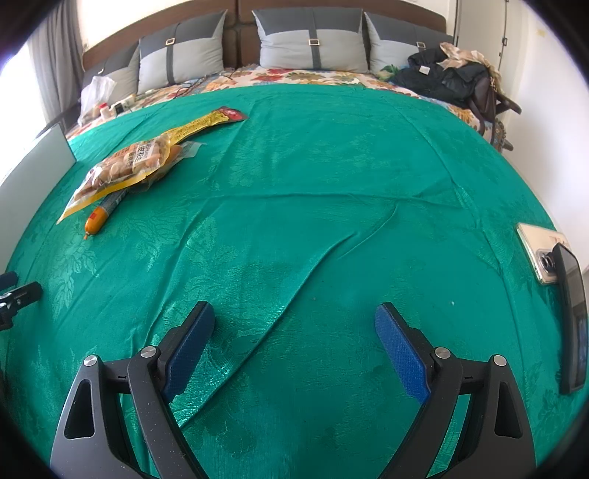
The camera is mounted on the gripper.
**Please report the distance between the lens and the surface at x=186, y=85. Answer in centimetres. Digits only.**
78.3

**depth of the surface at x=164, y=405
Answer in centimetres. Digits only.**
4.6

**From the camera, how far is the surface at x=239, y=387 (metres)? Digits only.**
0.091

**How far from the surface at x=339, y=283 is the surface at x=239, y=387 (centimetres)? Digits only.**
7.7

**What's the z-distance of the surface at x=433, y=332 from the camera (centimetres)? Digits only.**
10.2

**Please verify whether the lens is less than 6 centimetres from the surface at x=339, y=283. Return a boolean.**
false

